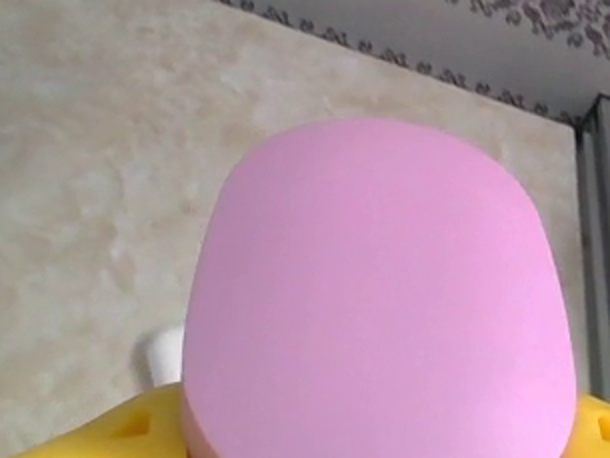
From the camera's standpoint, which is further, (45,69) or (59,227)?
(45,69)

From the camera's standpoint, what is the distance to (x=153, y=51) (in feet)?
1.94

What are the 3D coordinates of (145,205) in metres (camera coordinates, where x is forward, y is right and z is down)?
(0.474, -0.094, -0.015)

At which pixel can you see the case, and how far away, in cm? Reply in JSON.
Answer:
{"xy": [379, 349], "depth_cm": 7.7}

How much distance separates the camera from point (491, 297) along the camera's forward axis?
8.2 cm

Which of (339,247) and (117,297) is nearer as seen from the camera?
(339,247)

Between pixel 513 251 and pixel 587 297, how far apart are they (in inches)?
17.97

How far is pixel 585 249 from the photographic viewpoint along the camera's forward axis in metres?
0.55

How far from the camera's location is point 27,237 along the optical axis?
1.432 feet

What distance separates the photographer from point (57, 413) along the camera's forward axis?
14.51 inches

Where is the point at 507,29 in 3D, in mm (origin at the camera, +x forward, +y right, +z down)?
(693, 184, -182)

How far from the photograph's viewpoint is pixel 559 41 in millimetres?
687

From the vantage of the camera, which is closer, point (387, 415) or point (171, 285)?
point (387, 415)

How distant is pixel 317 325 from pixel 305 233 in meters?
0.01

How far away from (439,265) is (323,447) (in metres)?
0.02

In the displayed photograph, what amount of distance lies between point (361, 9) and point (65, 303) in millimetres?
426

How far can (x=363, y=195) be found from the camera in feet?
0.30

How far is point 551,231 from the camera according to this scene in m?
0.55
